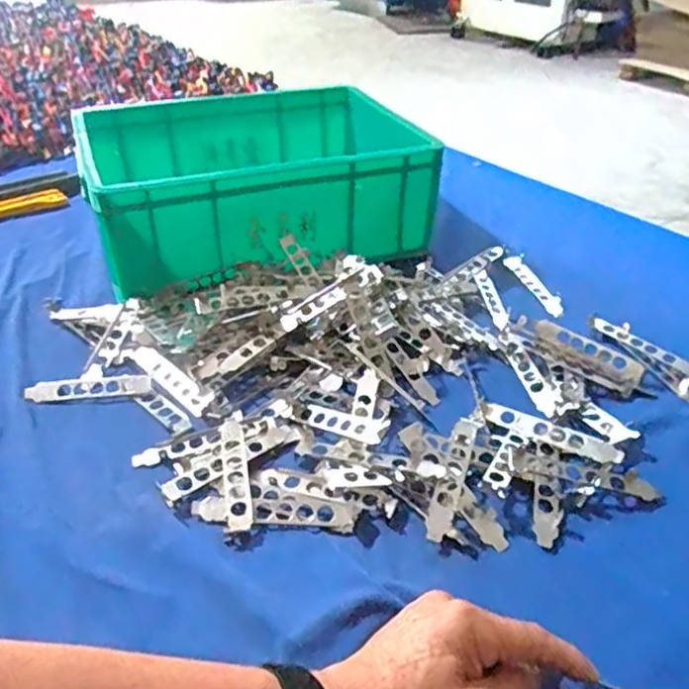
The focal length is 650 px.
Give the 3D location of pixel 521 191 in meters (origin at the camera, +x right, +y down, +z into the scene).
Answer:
(0.291, -0.252, 1.063)

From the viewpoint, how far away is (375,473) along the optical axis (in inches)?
19.85

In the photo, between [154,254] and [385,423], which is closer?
[385,423]

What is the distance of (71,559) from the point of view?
457mm

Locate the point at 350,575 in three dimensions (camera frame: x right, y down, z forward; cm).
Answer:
(0.4, 15.7, 43.7)

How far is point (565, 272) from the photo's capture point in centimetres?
81.6

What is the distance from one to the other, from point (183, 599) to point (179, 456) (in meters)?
0.138

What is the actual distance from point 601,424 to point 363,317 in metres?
0.237

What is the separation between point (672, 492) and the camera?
506 mm

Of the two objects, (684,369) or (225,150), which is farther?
(225,150)

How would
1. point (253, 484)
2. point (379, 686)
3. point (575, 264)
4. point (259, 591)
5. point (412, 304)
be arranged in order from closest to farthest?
point (379, 686)
point (259, 591)
point (253, 484)
point (412, 304)
point (575, 264)

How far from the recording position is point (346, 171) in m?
0.737

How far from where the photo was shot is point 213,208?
27.88 inches

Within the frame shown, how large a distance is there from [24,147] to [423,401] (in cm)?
94.8

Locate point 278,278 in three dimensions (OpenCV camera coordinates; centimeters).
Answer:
(-7.1, -7.1, 69.2)

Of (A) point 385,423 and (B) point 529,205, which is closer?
(A) point 385,423

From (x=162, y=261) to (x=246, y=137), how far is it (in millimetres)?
329

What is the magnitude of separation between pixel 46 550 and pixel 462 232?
650 mm

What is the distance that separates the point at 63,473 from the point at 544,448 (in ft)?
1.306

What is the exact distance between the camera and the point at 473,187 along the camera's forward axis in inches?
42.19

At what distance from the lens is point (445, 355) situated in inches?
25.68

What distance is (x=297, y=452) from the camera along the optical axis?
0.537 m

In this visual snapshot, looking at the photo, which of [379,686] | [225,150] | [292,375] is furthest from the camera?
[225,150]
